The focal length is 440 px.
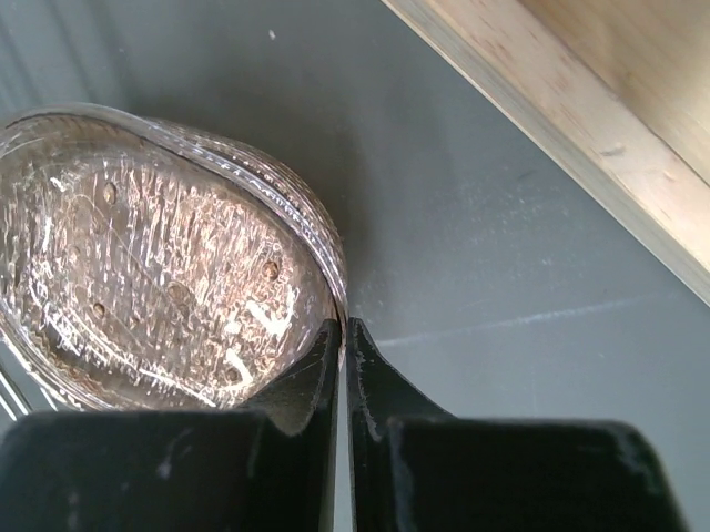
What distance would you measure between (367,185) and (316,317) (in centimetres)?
6.6

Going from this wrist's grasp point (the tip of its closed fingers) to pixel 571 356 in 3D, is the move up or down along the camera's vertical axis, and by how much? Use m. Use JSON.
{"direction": "down", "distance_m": 0.021}

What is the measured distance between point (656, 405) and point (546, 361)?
57 millimetres

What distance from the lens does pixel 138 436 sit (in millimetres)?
32

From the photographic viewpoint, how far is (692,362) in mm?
197

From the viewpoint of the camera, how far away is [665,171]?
4.93 inches

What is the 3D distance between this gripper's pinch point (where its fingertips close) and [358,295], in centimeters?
5.9

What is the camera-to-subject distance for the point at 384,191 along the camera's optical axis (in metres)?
0.190

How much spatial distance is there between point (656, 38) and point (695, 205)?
7.1 cm

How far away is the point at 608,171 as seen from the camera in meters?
0.127

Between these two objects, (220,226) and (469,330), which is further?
(469,330)

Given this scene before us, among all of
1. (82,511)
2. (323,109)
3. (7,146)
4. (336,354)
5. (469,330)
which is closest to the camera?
(82,511)

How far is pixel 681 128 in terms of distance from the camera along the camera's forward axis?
16.3cm

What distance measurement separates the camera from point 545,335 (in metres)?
0.202

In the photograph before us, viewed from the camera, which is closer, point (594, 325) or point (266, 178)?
point (266, 178)

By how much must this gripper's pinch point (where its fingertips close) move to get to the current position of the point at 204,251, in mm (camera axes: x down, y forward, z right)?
(-27, 8, -51)

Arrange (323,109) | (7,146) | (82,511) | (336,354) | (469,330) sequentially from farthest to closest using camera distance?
(469,330) > (323,109) > (7,146) > (336,354) > (82,511)

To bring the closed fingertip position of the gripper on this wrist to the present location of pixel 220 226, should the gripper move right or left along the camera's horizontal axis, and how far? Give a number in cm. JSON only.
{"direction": "left", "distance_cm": 4.4}

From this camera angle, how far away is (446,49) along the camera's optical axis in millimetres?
154

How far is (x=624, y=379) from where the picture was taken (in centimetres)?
20.4

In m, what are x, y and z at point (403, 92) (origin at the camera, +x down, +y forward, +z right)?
(-0.072, 0.176, 0.020)

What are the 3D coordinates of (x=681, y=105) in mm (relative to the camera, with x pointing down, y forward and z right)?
(-62, 161, 123)

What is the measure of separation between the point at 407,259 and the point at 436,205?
0.091ft

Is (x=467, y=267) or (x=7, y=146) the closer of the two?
(x=7, y=146)

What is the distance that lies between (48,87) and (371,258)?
0.165 metres

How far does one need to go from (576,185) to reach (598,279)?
4.4 centimetres

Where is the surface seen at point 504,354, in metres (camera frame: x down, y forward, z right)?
(0.040, 0.208, 0.072)
